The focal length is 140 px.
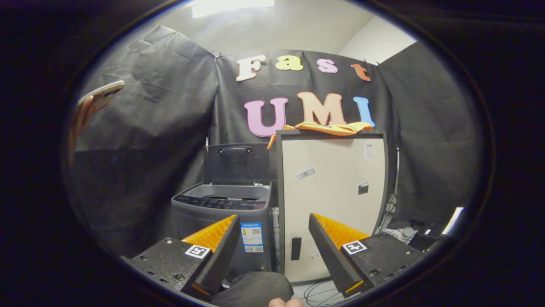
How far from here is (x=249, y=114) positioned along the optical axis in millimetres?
905

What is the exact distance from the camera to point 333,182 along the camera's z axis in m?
0.365

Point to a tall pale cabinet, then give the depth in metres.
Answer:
[331, 183], 0.365 metres

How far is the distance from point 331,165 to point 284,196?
0.164 metres

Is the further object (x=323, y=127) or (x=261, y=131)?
(x=261, y=131)

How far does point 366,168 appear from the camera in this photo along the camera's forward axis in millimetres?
362

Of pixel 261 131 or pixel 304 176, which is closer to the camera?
pixel 304 176

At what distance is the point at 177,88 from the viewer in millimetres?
529

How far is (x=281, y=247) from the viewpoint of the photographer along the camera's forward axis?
0.361 metres

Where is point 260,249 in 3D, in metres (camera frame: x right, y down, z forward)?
(-0.050, 0.336, 0.360)

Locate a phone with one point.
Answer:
(96, 102)

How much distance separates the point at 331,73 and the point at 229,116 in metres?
0.909

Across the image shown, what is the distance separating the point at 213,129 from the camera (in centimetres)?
86.0

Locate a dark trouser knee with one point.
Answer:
[255,288]

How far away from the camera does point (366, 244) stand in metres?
0.060

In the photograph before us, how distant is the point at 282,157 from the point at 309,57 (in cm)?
117.4

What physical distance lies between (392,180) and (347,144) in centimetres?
98.3

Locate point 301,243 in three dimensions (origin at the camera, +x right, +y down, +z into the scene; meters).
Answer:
(0.081, 0.306, 0.362)

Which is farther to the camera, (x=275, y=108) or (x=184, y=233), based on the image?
(x=275, y=108)

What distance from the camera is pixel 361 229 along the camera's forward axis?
14.26 inches

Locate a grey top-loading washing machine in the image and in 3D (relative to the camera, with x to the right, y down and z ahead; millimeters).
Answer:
(221, 208), at (-158, 165, 360)
